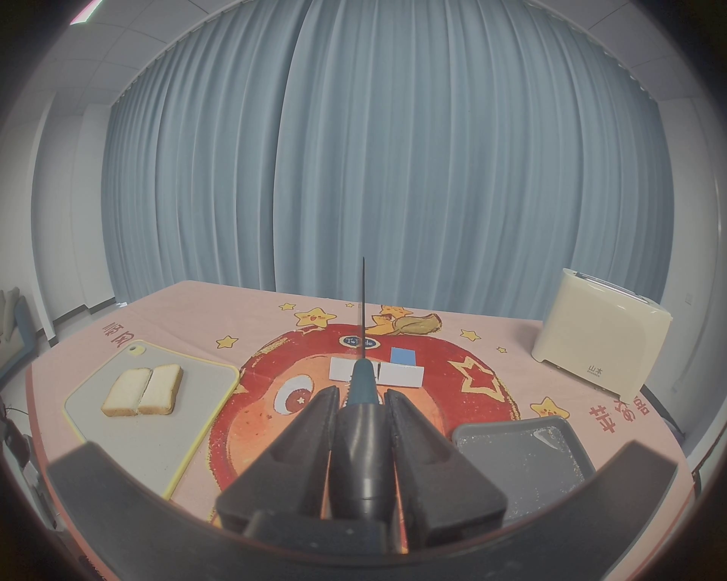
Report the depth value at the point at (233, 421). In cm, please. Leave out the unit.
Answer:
15.5
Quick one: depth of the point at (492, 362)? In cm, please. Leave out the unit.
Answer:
26.8
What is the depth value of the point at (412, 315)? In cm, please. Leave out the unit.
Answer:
41.5
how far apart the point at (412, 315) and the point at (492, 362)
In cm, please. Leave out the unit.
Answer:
18.8
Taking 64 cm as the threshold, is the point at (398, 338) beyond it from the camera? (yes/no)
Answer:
no
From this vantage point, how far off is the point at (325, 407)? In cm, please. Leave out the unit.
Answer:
7.1
